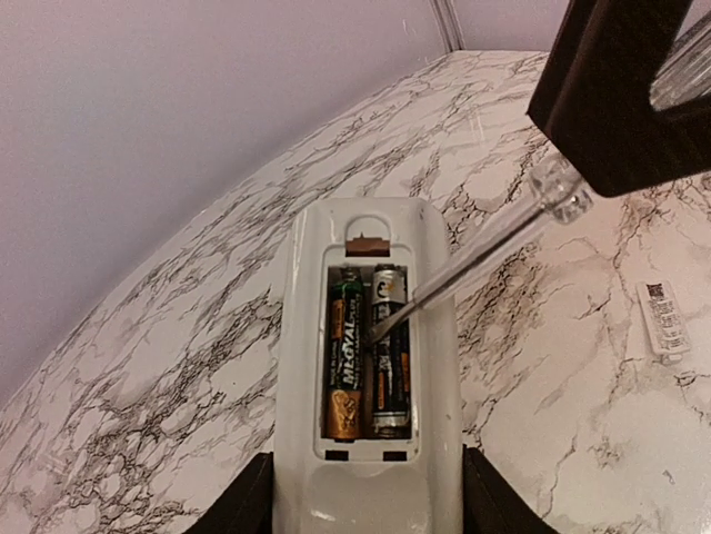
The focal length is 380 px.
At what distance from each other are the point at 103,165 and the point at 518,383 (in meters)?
0.569

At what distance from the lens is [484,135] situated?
0.378 meters

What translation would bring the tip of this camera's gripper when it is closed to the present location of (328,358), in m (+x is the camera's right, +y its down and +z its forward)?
(-0.010, -0.032, 0.002)

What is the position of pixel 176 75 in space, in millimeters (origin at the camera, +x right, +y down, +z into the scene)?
(-275, -294, 453)

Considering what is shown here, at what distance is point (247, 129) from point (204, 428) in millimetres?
470

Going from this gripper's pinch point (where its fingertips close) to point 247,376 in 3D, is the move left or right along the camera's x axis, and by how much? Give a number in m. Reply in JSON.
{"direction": "left", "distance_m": 0.086}

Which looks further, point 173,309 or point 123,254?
point 123,254

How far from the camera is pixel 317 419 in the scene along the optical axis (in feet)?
0.279

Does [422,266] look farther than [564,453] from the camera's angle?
No

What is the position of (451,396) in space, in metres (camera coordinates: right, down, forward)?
(0.022, 0.030, 0.089)

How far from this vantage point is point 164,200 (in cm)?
51.7

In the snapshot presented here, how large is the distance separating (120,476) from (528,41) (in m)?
0.864

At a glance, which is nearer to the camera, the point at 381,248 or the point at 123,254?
the point at 381,248

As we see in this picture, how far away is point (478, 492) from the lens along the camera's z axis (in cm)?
7.2

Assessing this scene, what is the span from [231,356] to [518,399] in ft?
0.703

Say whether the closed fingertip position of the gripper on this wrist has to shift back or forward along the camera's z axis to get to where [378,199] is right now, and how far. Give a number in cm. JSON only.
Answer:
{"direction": "forward", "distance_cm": 1.9}

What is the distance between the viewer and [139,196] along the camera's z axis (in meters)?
0.491

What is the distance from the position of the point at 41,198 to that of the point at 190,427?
1.413 ft

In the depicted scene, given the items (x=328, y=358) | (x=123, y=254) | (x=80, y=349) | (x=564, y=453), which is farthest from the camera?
(x=123, y=254)

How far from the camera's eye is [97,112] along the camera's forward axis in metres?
0.407

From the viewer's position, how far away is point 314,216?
0.111 meters

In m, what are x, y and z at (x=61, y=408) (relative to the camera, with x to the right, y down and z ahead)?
(-0.359, 0.160, 0.329)

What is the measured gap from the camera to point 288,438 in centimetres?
8.4

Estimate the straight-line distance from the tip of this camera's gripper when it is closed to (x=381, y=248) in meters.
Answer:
0.062

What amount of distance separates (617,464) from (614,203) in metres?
0.195

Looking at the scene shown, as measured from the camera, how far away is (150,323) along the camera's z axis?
0.370 m

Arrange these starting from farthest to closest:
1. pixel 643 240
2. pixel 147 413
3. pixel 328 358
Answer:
pixel 147 413
pixel 643 240
pixel 328 358
